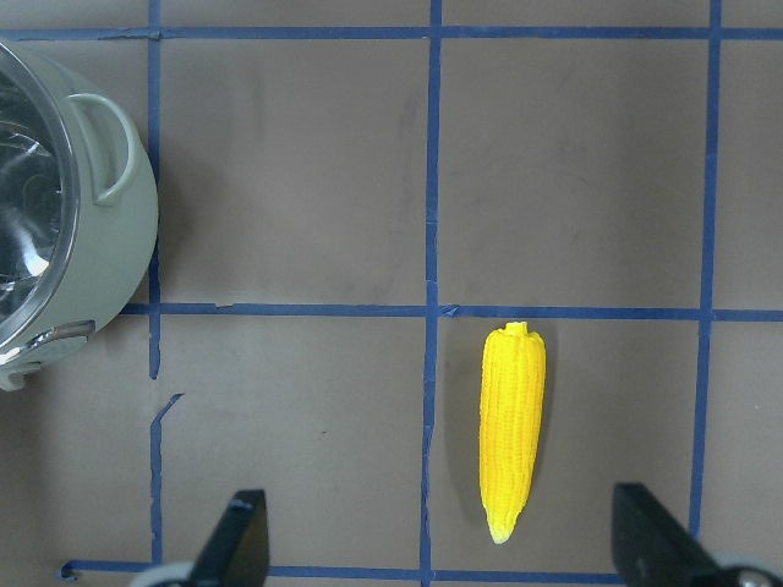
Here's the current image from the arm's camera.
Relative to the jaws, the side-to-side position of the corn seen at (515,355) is 0.082 m right.
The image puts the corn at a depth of 0.453 m.
